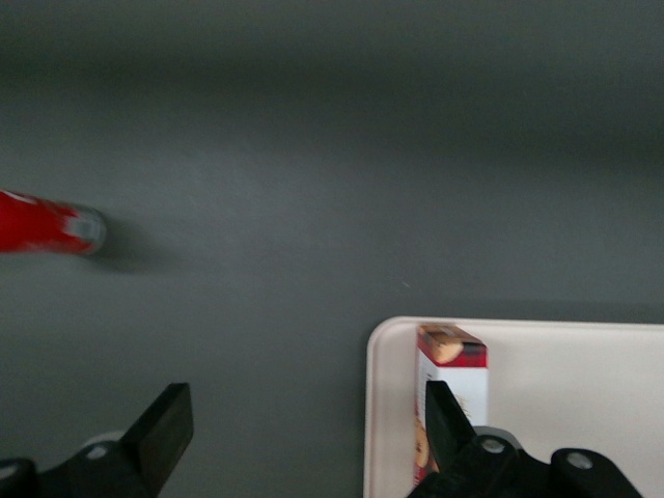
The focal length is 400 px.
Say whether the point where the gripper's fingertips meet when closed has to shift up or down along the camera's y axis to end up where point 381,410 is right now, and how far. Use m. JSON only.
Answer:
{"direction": "down", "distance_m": 0.102}

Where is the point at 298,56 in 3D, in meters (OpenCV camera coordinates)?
(-0.037, -0.202, 0.409)

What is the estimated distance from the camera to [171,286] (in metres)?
0.408

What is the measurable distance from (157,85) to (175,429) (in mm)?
386

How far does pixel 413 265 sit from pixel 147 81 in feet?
1.084

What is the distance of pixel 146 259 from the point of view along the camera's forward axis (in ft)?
1.344

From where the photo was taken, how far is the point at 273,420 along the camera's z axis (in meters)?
0.404

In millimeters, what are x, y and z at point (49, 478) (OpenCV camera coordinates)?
(-72, 57, 101)

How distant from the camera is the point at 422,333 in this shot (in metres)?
0.365

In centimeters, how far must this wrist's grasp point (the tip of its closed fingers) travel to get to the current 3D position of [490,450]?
8.1

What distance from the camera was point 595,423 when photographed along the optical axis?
0.389 meters

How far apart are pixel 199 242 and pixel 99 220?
0.330 ft

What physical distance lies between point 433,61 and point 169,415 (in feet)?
1.311

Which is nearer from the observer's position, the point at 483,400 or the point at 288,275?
the point at 483,400

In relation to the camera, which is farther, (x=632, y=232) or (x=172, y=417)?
(x=632, y=232)

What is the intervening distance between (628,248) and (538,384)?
0.533ft

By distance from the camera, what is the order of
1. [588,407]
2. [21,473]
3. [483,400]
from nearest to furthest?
[21,473]
[483,400]
[588,407]

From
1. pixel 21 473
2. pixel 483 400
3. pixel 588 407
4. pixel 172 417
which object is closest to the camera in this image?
pixel 21 473

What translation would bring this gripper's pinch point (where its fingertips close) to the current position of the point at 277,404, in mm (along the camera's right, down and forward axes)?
(-46, 98, 240)

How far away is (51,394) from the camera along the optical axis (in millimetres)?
413

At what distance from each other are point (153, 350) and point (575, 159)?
469 mm

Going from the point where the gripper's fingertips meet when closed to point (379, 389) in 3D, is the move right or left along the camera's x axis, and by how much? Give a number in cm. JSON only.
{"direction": "right", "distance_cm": 5.6}

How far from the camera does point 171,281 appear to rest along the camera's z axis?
40.9cm

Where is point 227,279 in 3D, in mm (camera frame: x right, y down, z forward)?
(-108, 25, 406)

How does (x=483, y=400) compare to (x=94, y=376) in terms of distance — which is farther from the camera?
(x=94, y=376)

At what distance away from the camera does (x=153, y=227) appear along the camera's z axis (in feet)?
1.345

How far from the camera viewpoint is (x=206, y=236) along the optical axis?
408 mm
